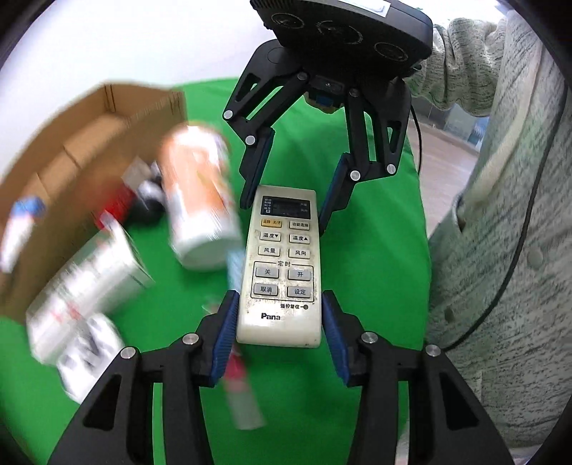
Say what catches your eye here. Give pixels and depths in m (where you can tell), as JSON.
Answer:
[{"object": "remote", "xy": [282, 264], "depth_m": 0.123}, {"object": "green counter", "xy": [375, 286]}]

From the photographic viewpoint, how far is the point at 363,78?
0.134 meters

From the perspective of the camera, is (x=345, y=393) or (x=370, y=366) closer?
(x=370, y=366)

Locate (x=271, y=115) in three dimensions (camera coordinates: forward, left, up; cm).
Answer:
(14.4, 1.0, 7.4)

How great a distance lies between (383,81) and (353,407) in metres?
0.204

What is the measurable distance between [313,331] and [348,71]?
0.473 feet

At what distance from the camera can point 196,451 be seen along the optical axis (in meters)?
0.039

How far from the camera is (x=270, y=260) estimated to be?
0.405 ft

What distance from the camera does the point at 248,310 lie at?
108 millimetres

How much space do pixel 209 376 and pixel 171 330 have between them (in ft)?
0.357

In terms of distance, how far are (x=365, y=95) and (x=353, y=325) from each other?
127 millimetres

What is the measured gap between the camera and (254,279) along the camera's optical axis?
0.383 feet

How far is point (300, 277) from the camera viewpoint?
0.120 meters

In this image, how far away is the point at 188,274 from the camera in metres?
0.181

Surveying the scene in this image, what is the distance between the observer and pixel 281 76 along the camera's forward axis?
0.443ft

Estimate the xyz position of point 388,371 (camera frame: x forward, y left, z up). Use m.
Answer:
(0.061, -0.026, -0.034)

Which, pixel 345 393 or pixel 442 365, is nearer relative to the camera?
pixel 442 365

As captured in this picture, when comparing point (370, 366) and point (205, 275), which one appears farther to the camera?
point (205, 275)
